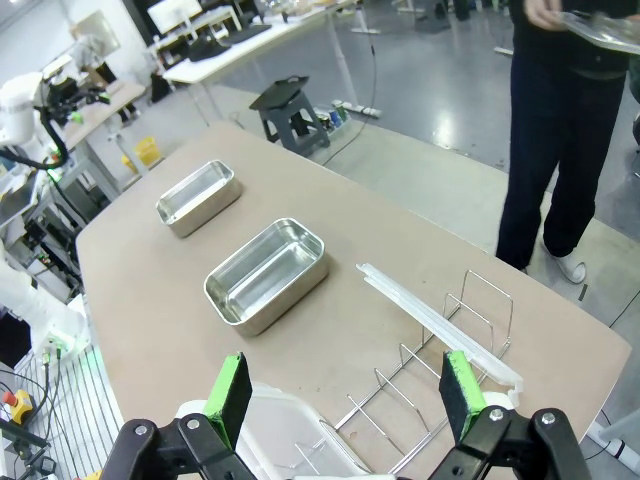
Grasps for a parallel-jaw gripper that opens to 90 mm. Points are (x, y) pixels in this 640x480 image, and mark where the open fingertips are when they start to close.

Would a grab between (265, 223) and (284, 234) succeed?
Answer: No

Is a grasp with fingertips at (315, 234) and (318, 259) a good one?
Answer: No

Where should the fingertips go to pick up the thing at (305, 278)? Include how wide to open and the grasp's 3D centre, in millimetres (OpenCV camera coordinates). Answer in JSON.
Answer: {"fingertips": [[303, 256], [330, 236]], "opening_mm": 55, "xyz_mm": [-4, -2, 579]}

